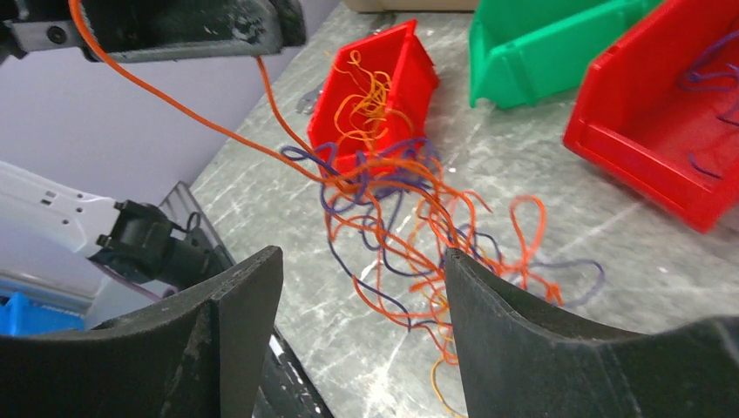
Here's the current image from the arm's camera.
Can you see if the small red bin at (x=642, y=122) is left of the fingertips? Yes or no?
no
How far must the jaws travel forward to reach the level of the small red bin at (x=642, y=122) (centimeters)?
approximately 17.2 centimetres
